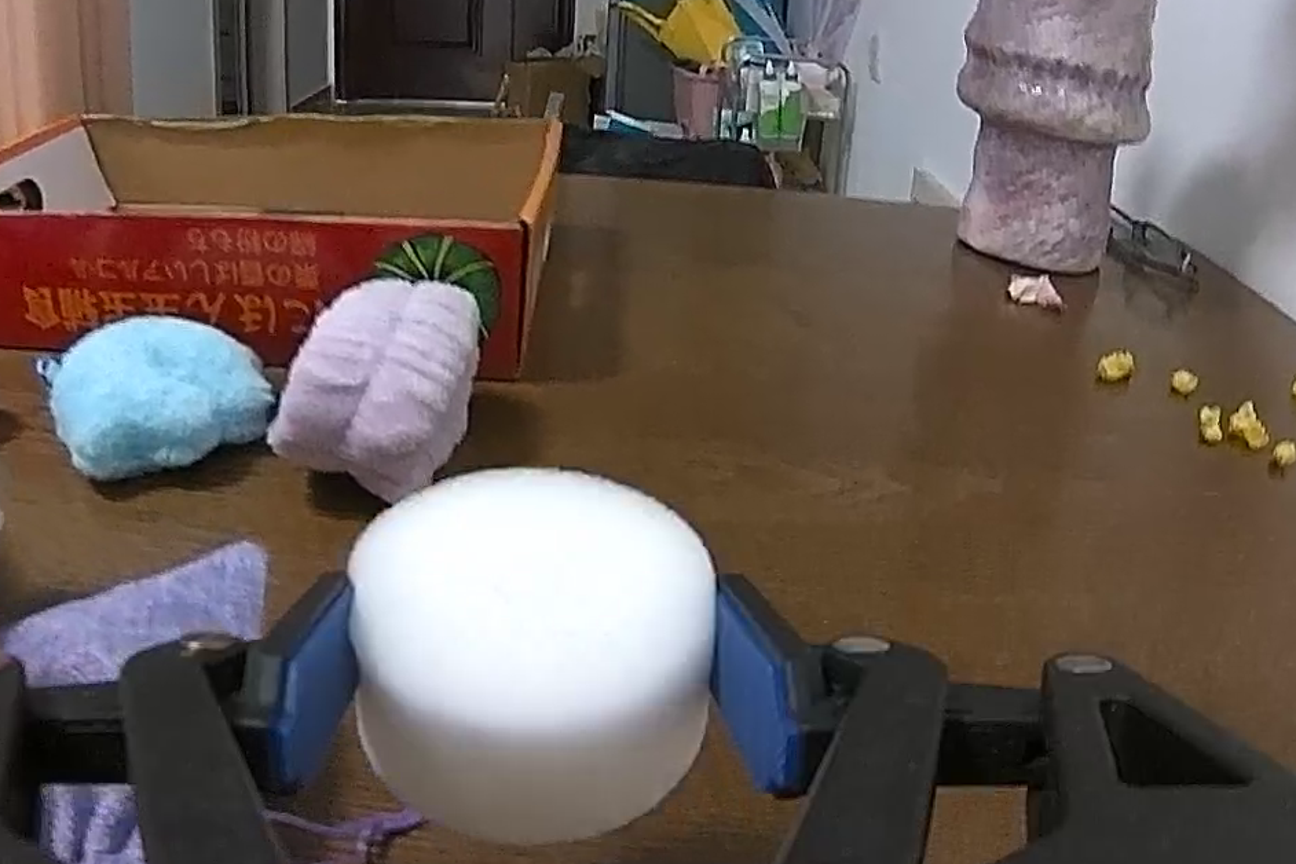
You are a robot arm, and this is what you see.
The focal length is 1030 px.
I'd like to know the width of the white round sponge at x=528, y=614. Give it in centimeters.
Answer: The white round sponge at x=528, y=614: about 4.5 cm.
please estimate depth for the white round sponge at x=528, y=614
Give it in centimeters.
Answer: Estimated at 12.6 cm.
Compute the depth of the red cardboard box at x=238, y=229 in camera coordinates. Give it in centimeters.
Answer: Somewhere near 41.2 cm.
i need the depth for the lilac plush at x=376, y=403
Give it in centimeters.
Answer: 32.3 cm or so.
